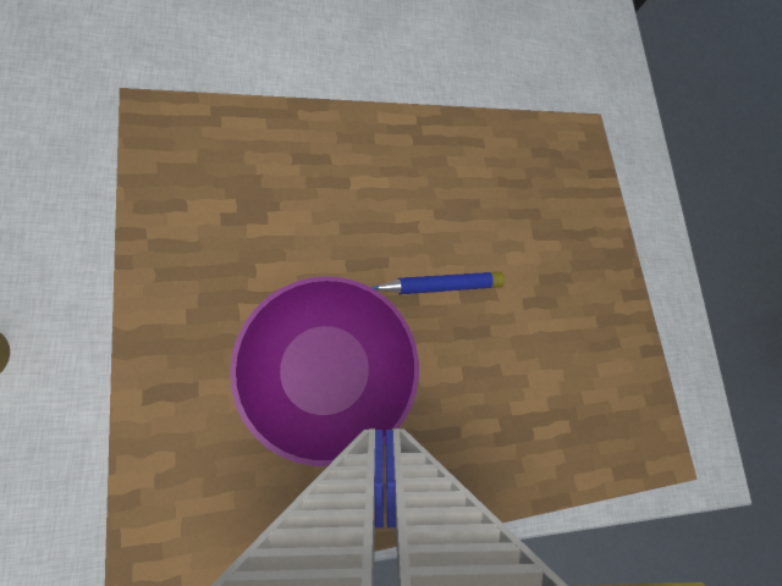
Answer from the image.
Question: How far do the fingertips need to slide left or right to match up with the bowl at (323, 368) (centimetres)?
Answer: 4.0 centimetres to the left, more or less.

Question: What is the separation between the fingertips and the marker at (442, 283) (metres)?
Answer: Estimated at 0.181 metres.

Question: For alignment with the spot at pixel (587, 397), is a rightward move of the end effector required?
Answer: yes

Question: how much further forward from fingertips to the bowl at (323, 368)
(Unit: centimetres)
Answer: 13.7 centimetres forward.

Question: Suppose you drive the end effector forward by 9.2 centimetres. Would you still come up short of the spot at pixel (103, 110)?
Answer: yes

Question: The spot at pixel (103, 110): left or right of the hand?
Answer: Hmm, left.

